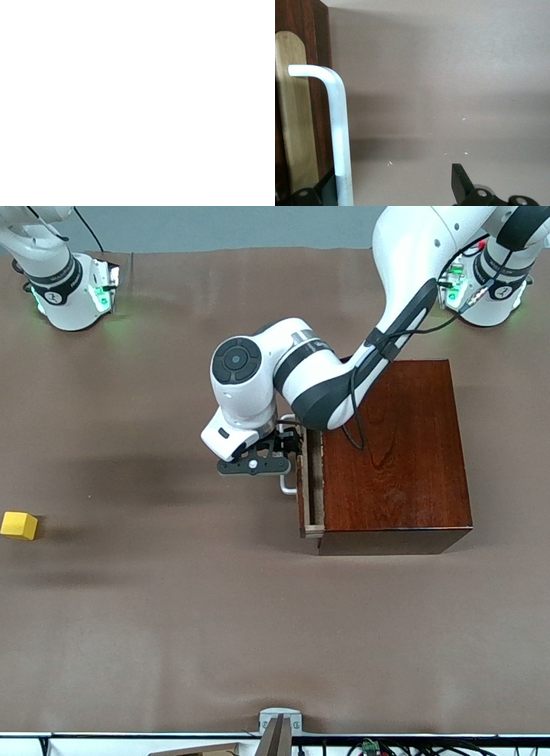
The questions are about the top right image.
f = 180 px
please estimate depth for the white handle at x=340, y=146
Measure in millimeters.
123

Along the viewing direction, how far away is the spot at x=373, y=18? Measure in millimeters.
253

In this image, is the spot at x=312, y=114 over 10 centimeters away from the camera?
yes

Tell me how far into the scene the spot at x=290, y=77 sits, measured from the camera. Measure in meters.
0.127

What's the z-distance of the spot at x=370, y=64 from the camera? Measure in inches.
10.3

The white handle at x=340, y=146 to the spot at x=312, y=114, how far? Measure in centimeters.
5.4

